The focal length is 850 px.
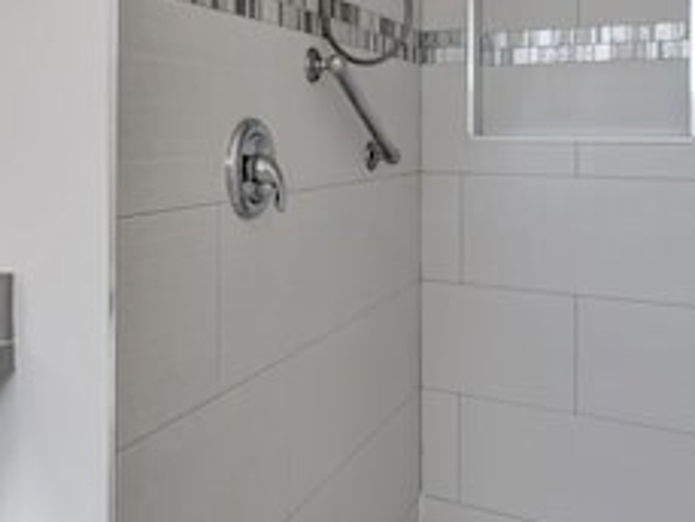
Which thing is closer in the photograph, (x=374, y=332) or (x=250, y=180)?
(x=250, y=180)

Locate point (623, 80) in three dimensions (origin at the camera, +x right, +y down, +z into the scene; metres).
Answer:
(0.76, -0.54, 2.69)

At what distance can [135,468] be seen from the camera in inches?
52.7

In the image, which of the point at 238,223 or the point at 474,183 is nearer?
the point at 238,223

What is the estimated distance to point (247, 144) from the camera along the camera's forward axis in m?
1.62

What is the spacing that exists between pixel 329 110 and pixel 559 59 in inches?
38.5

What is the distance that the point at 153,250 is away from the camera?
1.34 metres

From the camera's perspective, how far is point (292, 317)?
74.6 inches

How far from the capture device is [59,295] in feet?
4.17

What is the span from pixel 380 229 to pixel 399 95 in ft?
1.36

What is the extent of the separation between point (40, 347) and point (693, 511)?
2.02 m

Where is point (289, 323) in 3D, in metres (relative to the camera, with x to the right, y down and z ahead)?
(-0.14, 0.13, 1.88)

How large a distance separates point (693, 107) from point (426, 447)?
4.16 ft

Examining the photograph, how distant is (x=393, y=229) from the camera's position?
257 cm

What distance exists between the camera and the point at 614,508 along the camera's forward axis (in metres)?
2.77

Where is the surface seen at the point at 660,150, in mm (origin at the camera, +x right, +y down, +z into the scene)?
(813, -321, 2607)

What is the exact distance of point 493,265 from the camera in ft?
9.19

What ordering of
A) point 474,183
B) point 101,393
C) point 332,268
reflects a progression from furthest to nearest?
point 474,183
point 332,268
point 101,393

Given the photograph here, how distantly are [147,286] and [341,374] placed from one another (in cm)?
95

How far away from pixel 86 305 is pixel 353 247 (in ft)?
3.52

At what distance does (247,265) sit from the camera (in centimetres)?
167

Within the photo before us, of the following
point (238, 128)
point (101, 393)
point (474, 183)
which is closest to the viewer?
point (101, 393)
